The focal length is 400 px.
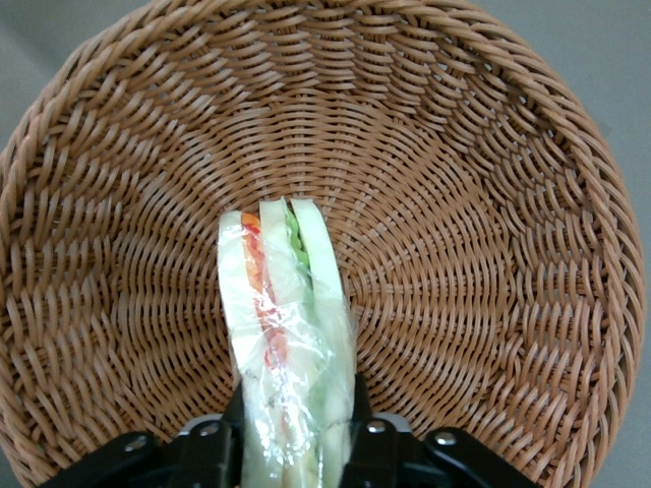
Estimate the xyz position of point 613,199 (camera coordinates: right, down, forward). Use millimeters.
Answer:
(121, -21, 166)

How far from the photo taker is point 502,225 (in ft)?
0.67

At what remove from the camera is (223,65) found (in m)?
0.18

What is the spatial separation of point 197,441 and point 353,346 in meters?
0.07

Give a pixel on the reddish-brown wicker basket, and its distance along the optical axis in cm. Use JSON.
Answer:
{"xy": [488, 203], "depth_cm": 20.5}

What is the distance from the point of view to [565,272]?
0.19m

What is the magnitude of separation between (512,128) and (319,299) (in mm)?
117

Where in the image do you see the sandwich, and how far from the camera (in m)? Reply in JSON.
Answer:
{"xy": [280, 325], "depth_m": 0.151}

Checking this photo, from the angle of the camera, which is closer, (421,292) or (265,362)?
(265,362)

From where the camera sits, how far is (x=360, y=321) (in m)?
0.21

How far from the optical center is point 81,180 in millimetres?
183

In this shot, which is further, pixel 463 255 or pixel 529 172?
pixel 463 255

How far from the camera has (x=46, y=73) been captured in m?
0.21

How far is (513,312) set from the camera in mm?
210

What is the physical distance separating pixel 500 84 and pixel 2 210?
216 millimetres

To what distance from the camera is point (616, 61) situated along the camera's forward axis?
0.22 meters

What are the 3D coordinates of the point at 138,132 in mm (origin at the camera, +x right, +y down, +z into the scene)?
(-91, -56, 189)

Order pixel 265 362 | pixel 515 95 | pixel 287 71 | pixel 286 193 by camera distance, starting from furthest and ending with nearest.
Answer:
pixel 286 193 → pixel 287 71 → pixel 515 95 → pixel 265 362

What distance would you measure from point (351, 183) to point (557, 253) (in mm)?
107
